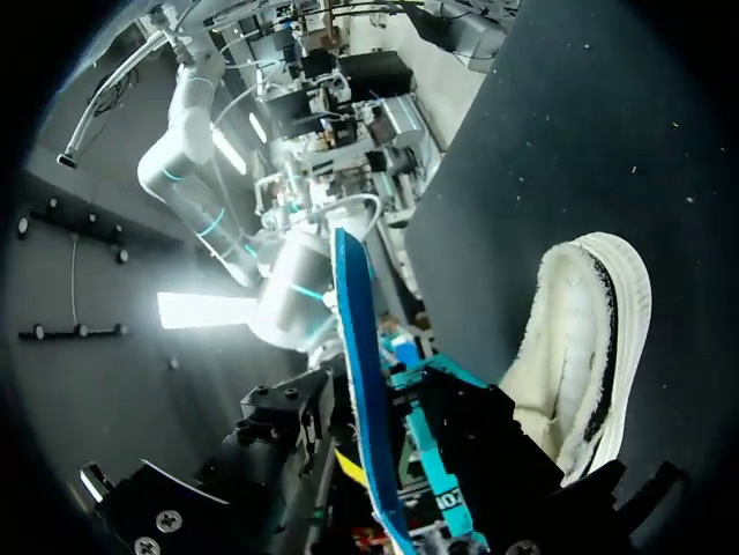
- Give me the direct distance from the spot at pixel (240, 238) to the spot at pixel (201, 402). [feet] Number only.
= 9
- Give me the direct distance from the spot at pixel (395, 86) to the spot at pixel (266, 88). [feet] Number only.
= 13
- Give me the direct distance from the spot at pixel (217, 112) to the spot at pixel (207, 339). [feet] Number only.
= 14
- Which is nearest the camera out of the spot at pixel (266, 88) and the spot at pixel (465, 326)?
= spot at pixel (465, 326)
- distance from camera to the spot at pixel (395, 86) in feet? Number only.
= 5
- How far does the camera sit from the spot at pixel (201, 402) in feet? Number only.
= 7
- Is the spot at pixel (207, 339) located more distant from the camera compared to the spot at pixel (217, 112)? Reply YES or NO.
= NO
